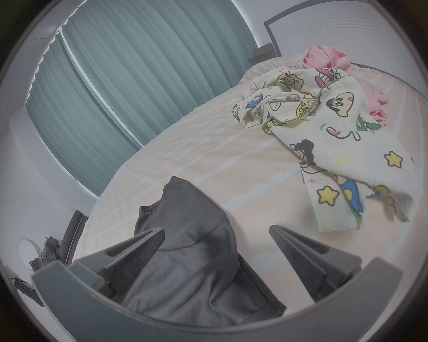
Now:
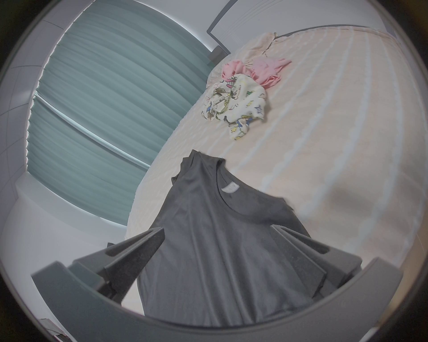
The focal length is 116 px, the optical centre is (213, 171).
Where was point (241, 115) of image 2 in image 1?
[379, 182]
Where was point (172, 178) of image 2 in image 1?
[141, 207]
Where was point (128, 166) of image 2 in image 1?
[120, 137]
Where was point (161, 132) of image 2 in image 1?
[169, 113]
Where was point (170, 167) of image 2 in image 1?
[152, 172]
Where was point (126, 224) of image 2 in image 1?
[98, 195]
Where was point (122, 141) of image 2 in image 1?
[122, 107]
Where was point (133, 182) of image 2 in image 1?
[119, 156]
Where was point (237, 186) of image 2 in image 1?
out of view
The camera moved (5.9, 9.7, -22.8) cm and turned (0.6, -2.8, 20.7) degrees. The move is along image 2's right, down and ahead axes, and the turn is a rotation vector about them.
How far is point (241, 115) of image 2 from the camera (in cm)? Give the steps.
Same point in image 1: (379, 182)
Lens distortion: too large to triangulate
Estimated depth ≈ 25.8 cm
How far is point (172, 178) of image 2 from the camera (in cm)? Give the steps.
Same point in image 1: (141, 207)
Lens distortion: too large to triangulate
Estimated depth ≈ 44.9 cm
